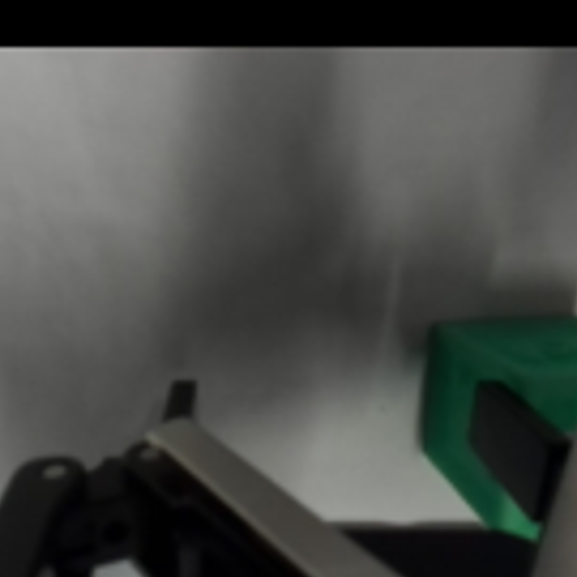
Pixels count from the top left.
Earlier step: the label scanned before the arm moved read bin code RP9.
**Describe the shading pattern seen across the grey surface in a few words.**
Soft, blurry dark streaks

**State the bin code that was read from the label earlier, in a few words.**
Bin code RP9

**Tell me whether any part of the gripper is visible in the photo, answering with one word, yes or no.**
Yes

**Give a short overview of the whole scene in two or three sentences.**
A green, block-like object sits at the right on a smooth grey surface with soft, dark shading. Black and grey gripper parts reach in from the bottom, with one dark pad in front of the green object. A plain black band runs along the top of the picture.

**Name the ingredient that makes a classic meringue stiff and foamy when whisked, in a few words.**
Egg whites

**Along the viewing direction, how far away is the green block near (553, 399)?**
About 0.144 m

